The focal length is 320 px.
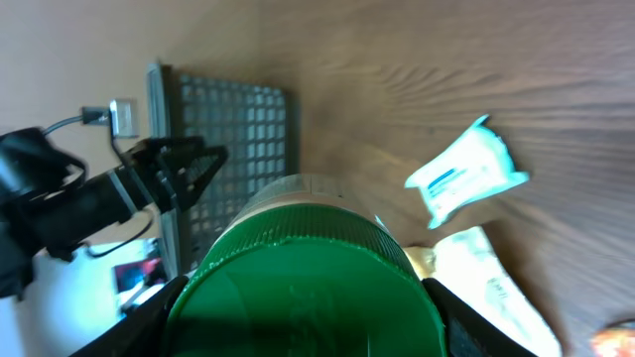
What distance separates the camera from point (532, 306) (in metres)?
0.32

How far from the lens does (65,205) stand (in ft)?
1.08

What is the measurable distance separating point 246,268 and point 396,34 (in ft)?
1.46

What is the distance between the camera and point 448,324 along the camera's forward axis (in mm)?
72

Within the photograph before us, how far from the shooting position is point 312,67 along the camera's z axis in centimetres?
63.9

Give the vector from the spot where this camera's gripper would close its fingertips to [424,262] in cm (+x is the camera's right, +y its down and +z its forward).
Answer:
(13.9, 7.3, 31.1)

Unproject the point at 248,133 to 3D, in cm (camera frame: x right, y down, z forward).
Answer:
(-12.9, -8.5, 62.7)

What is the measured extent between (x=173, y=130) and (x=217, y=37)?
1.363 feet

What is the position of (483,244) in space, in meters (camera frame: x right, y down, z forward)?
(0.162, 0.065, 0.307)

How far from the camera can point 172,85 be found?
54.4 cm

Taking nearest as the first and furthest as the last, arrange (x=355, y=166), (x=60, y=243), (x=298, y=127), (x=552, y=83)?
1. (x=552, y=83)
2. (x=60, y=243)
3. (x=355, y=166)
4. (x=298, y=127)

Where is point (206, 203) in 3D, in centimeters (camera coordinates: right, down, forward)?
(-20.4, 5.0, 60.8)

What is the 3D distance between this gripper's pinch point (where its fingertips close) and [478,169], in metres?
0.29

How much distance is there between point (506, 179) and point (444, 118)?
10.9 centimetres

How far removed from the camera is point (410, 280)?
7.2 cm

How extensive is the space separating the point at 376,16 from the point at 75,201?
45.1cm

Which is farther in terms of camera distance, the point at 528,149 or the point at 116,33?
the point at 116,33

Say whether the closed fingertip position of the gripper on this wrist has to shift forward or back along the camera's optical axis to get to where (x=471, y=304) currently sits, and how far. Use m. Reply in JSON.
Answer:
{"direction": "forward", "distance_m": 0.218}

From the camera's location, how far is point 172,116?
1.797ft

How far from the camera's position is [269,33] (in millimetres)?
800

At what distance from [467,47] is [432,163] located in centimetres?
13.3

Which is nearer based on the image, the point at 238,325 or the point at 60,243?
the point at 238,325

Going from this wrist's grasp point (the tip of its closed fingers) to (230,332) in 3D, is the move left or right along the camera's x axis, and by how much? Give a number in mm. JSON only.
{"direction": "left", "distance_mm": 19}

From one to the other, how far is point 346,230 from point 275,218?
0.060 ft

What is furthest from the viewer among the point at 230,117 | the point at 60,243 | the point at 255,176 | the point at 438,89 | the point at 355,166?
the point at 255,176

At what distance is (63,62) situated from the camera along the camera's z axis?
2.277ft

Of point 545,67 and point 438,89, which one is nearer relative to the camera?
point 545,67
